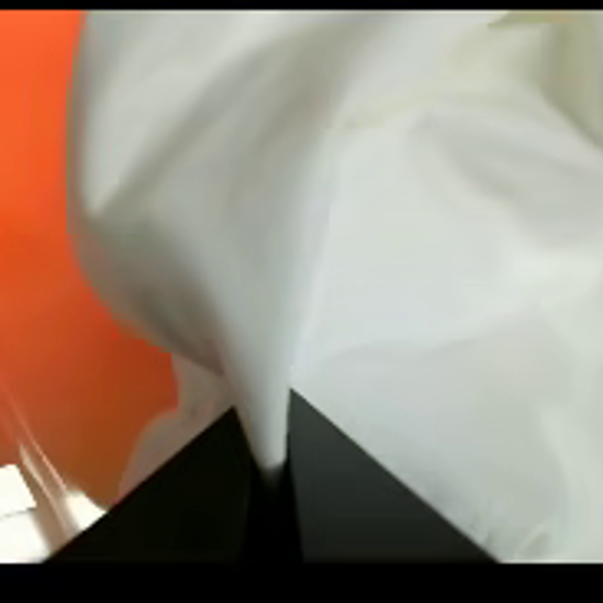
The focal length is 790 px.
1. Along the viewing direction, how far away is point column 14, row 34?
roughly 155 millimetres
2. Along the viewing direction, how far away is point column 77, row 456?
roughly 201 millimetres
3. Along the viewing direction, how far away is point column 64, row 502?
roughly 204 millimetres
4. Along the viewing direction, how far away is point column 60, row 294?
roughly 182 millimetres
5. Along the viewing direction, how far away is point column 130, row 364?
roughly 200 millimetres
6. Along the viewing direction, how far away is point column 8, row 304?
roughly 175 millimetres
